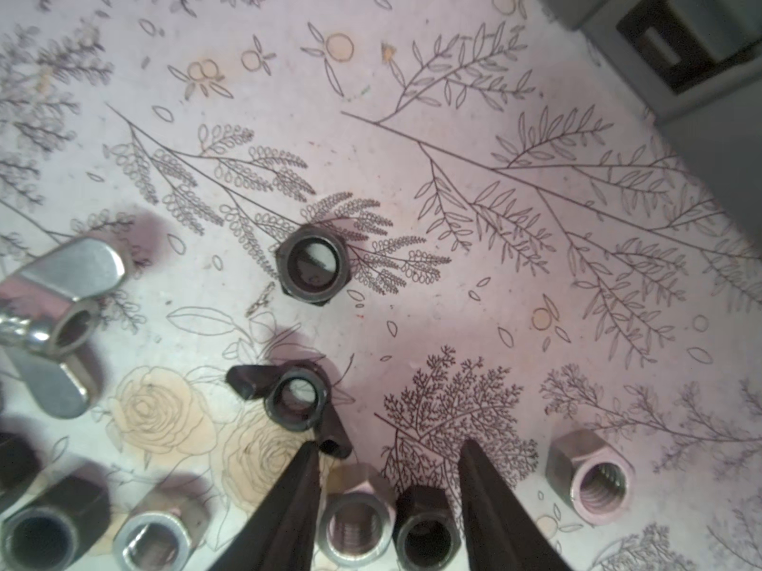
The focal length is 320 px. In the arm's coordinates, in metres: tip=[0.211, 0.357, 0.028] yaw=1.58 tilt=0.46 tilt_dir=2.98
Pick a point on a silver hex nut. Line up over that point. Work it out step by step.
Silver hex nut: pixel (356, 524)
Spot straight below the gripper: (382, 434)
Error right in the image: about -0.009 m
Error up in the image: about -0.023 m
Image right, in the arm's axes = (cos(yaw), sin(yaw)) = (cos(1.58), sin(1.58)) = (-0.009, 1.000)
Image up, in the arm's axes = (-sin(yaw), cos(yaw)) = (-1.000, -0.009)
Move = error right * image right + error up * image up = -0.009 * (-0.009, 1.000) + (-0.023) * (-1.000, -0.009) = (0.023, -0.009) m
New position = tip + move = (0.211, 0.357) + (0.023, -0.009) = (0.234, 0.348) m
Distance to move = sqrt(0.023^2 + (-0.009)^2) = 0.025 m
Lined up to begin with (within 0.02 m)? 0.025 >= 0.02, so no
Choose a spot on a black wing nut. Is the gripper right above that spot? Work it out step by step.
Black wing nut: pixel (294, 399)
Spot straight below the gripper: (382, 434)
Error right in the image: about -0.029 m
Error up in the image: about 0.013 m
Image right, in the arm's axes = (cos(yaw), sin(yaw)) = (cos(1.58), sin(1.58)) = (-0.009, 1.000)
Image up, in the arm's axes = (-sin(yaw), cos(yaw)) = (-1.000, -0.009)
Move = error right * image right + error up * image up = -0.029 * (-0.009, 1.000) + 0.013 * (-1.000, -0.009) = (-0.013, -0.029) m
New position = tip + move = (0.211, 0.357) + (-0.013, -0.029) = (0.198, 0.328) m
Distance to move = sqrt((-0.013)^2 + (-0.029)^2) = 0.032 m
Lined up (within 0.02 m)? 0.032 >= 0.02, so no
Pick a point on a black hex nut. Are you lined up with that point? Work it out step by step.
Black hex nut: pixel (425, 526)
Spot straight below the gripper: (382, 434)
Error right in the image: about 0.014 m
Error up in the image: about -0.026 m
Image right, in the arm's axes = (cos(yaw), sin(yaw)) = (cos(1.58), sin(1.58)) = (-0.009, 1.000)
Image up, in the arm's axes = (-sin(yaw), cos(yaw)) = (-1.000, -0.009)
Move = error right * image right + error up * image up = 0.014 * (-0.009, 1.000) + (-0.026) * (-1.000, -0.009) = (0.026, 0.014) m
New position = tip + move = (0.211, 0.357) + (0.026, 0.014) = (0.237, 0.371) m
Distance to move = sqrt(0.026^2 + 0.014^2) = 0.030 m
Lined up (within 0.02 m)? 0.030 >= 0.02, so no
